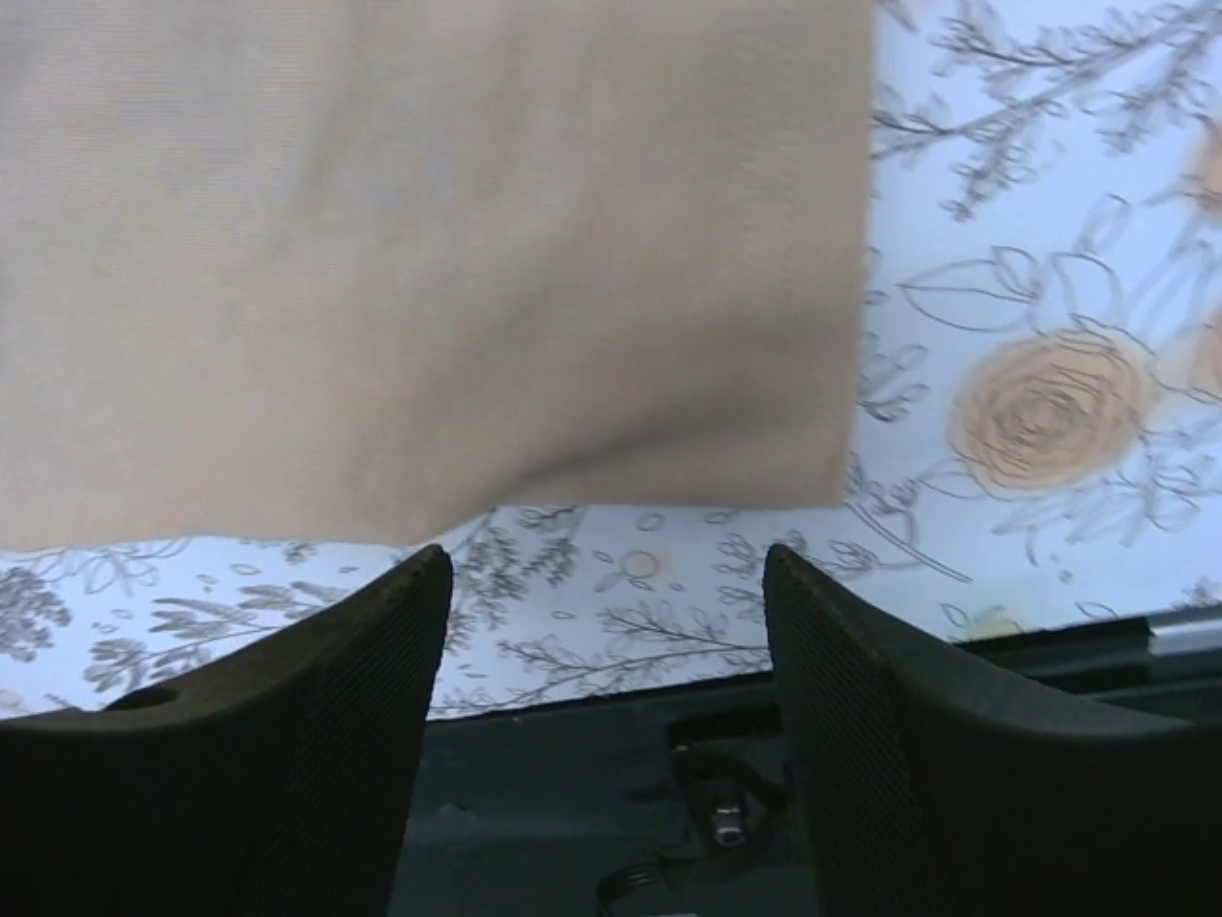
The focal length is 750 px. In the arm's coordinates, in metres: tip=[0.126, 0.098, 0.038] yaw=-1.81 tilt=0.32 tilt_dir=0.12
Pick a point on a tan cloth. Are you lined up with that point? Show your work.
Tan cloth: at (363, 268)
Spot straight below the gripper: (621, 480)
Error right in the picture ≈ -0.052 m
Error up in the picture ≈ 0.049 m
Picture right, in the arm's axes = (cos(yaw), sin(yaw)) = (cos(-1.81), sin(-1.81)) = (-0.237, -0.972)
Picture up, in the arm's axes = (-sin(yaw), cos(yaw)) = (0.972, -0.237)
Move = error right · picture right + error up · picture up = -0.052 · (-0.237, -0.972) + 0.049 · (0.972, -0.237) = (0.060, 0.039) m
Target = tip + move = (0.126, 0.098) + (0.060, 0.039) = (0.186, 0.137) m
Length of the move = √(0.060² + 0.039²) = 0.072 m
Lined up (within 0.02 m)? 0.072 ≥ 0.02, so no
